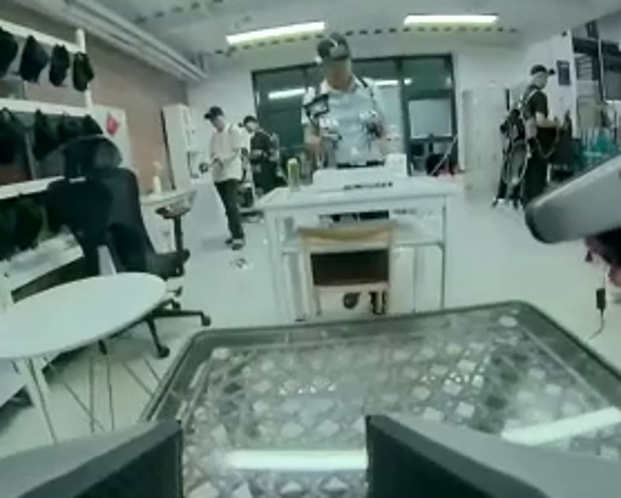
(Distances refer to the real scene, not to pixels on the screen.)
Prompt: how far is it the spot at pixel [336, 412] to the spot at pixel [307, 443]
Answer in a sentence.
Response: The spot at pixel [336, 412] and the spot at pixel [307, 443] are 6 cm apart.

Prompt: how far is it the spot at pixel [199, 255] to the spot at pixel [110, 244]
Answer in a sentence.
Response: The spot at pixel [199, 255] and the spot at pixel [110, 244] are 195 cm apart.

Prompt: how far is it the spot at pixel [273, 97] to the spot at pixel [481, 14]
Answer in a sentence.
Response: The spot at pixel [273, 97] and the spot at pixel [481, 14] are 276 cm apart.

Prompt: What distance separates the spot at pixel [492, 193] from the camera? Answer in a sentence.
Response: The camera sees the spot at pixel [492, 193] at a depth of 476 cm.

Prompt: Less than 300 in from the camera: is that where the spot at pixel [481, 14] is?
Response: yes

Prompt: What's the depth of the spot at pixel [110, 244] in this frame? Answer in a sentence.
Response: From the viewpoint of this photo, the spot at pixel [110, 244] is 145 cm away.

